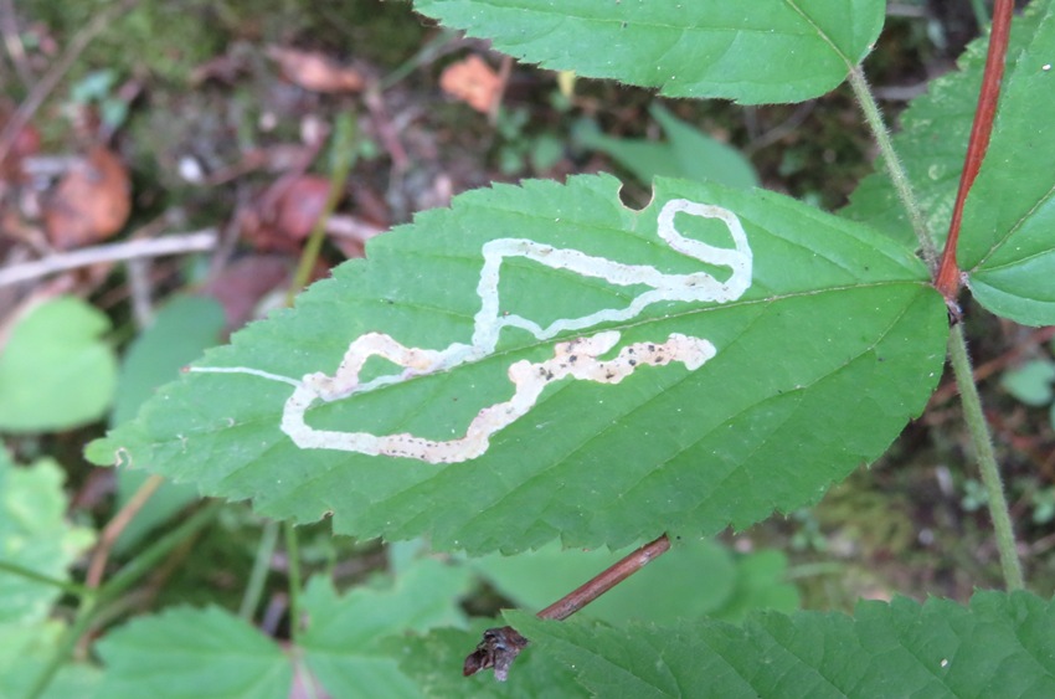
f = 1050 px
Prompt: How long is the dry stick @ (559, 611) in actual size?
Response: 21 millimetres.

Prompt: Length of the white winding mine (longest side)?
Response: 44 millimetres.

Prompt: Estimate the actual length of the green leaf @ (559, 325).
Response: 75 millimetres.

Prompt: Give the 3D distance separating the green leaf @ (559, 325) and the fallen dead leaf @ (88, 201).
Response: 118 millimetres.

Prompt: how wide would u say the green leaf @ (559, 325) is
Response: 32 millimetres.

